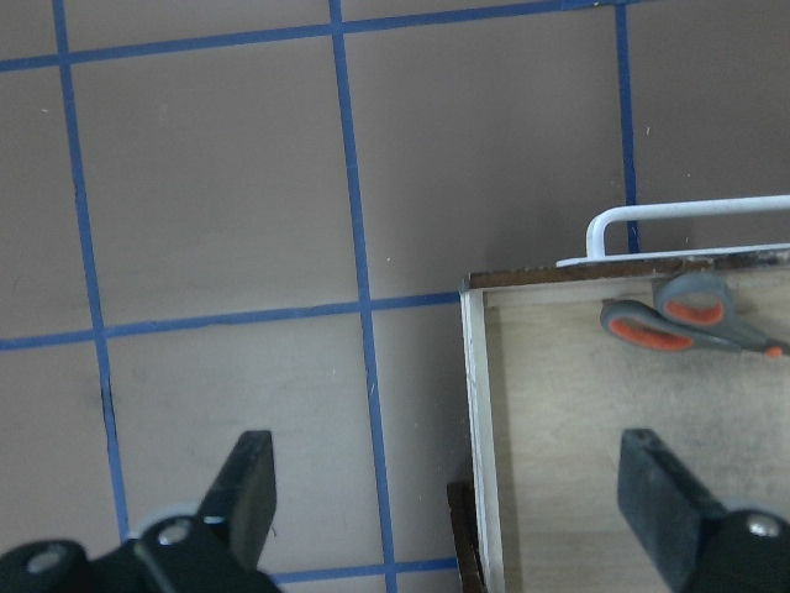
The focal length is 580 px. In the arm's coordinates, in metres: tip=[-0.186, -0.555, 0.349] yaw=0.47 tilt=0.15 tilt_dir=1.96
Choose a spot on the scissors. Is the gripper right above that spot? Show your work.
Scissors: at (695, 315)
Where the gripper would land: (423, 315)
Gap right in the image ≈ 0.164 m
Gap up in the image ≈ 0.013 m
Image right, in the arm's axes = (cos(yaw), sin(yaw)) = (cos(0.47), sin(0.47)) = (0.892, 0.453)
Image up, in the arm's axes = (-sin(yaw), cos(yaw)) = (-0.453, 0.892)
Move = gap right · image right + gap up · image up = 0.164 · (0.892, 0.453) + 0.013 · (-0.453, 0.892) = (0.140, 0.086) m
Target = tip + move = (-0.186, -0.555) + (0.140, 0.086) = (-0.046, -0.469) m
Length of the move = √(0.140² + 0.086²) = 0.164 m
Lined up (within 0.02 m)? 0.164 ≥ 0.02, so no
